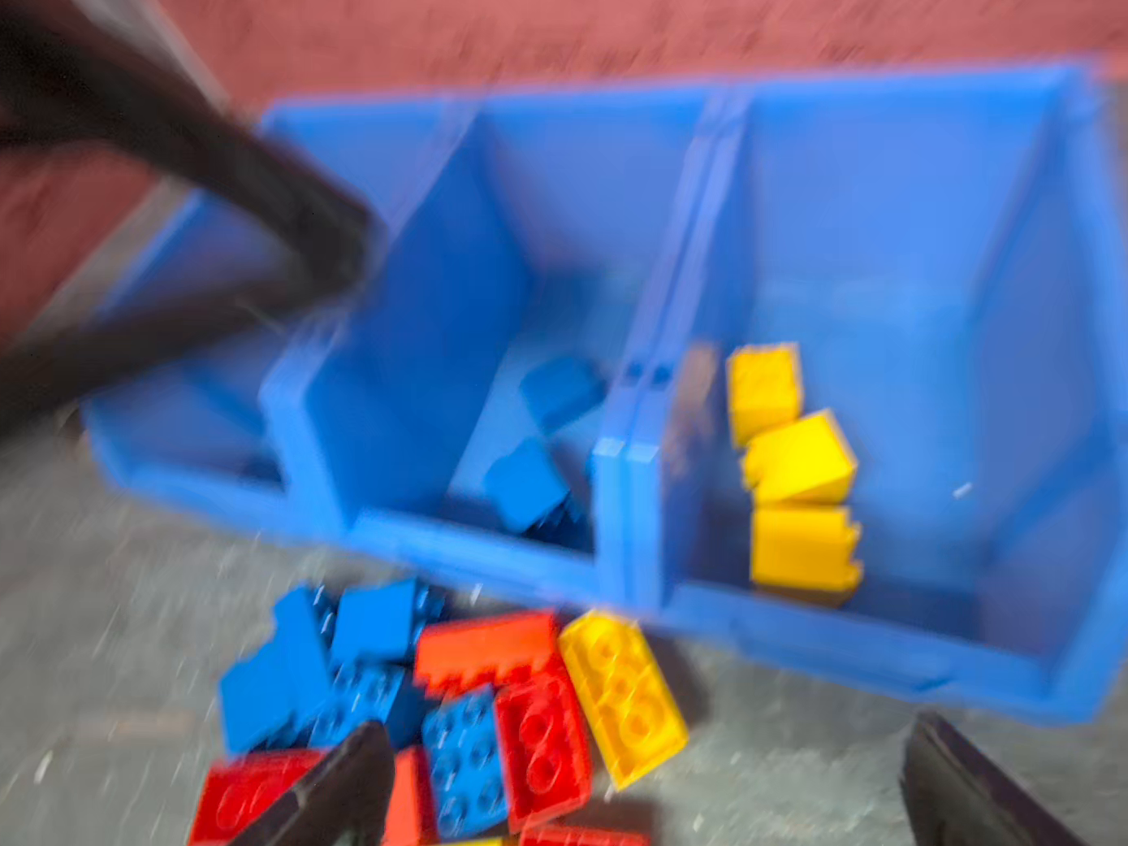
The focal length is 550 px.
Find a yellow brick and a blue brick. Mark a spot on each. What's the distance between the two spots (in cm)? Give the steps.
Yellow brick: at (761, 368), depth ~ 27.3 cm
Blue brick: at (458, 727), depth ~ 24.0 cm
Gap in the image plane ~ 20.7 cm
Depth gap = 27.3 - 24.0 = 3.3 cm
Distance = sqrt(gap in the image plane**2 + depth gap**2) = sqrt(20.7**2 + 3.3**2) = 21.0 cm
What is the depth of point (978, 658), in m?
0.184
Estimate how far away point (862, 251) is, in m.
0.322
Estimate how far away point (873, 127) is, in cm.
26.7
